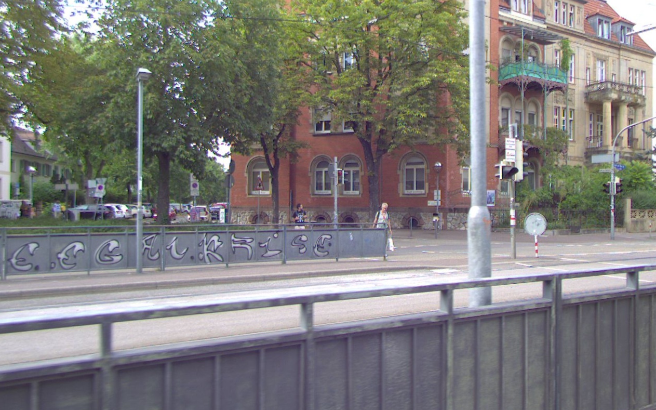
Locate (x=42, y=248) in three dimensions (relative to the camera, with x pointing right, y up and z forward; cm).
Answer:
(-552, -80, 1005)

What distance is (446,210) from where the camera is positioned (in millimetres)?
30617

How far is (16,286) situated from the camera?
8051 millimetres

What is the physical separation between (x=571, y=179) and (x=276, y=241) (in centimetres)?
2716

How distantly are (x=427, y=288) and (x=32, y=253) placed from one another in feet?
24.4

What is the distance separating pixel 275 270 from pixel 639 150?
37.7 m

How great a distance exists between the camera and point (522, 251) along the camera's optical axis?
1515 centimetres

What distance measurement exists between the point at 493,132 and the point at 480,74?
32.0m

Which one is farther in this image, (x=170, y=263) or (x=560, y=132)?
(x=560, y=132)

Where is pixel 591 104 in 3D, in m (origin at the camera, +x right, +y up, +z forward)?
(20.14, 7.39, 38.36)

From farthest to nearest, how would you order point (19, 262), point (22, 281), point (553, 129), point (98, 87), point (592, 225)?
point (553, 129), point (592, 225), point (98, 87), point (19, 262), point (22, 281)

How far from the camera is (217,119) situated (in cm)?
2209

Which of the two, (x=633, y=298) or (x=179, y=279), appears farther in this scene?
(x=179, y=279)

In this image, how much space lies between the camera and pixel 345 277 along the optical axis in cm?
1001

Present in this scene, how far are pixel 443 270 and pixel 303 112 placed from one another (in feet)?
83.6

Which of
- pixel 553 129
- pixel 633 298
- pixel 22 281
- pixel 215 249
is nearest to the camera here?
pixel 633 298

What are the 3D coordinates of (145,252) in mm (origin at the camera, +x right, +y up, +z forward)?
(-3857, -963, 10935)

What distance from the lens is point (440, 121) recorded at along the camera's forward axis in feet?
89.1

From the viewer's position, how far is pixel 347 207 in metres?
33.9

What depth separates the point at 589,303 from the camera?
24.9 feet

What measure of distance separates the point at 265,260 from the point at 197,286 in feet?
9.97

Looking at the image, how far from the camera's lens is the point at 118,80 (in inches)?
735

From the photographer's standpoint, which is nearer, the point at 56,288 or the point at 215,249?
the point at 56,288
